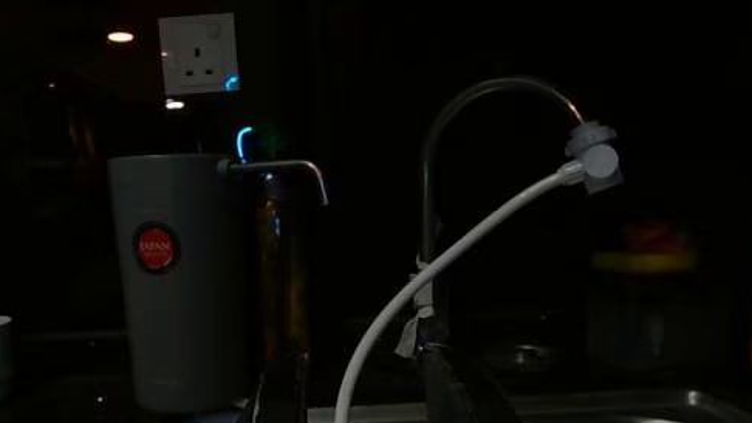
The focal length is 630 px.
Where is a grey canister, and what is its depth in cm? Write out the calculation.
Position in the image: (178, 214)
Edge pixels: (172, 155), (202, 411)
Size in the image = √((202 - 172)² + (411 - 155)²) = 258 px
True size ≈ 24.2 cm
Distance from the camera = focal length · true size / size in the image = 630 · 24.2 / 258 = 59.1 cm
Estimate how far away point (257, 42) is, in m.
0.687
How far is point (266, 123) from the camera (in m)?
0.667
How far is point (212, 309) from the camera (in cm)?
59.2
